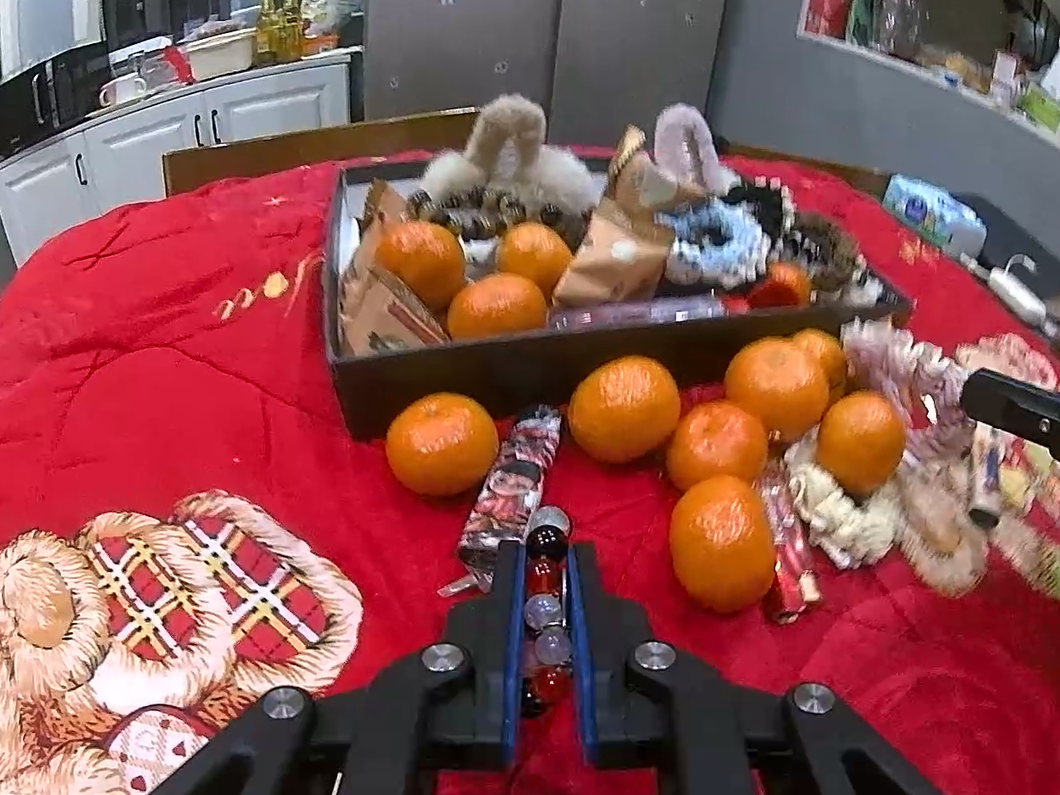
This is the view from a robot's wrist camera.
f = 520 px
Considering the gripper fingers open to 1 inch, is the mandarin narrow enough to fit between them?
no
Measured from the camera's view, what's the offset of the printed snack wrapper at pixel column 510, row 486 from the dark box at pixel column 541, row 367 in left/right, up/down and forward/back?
left: 0.4 inches, down: 1.6 inches, back: 1.0 inches
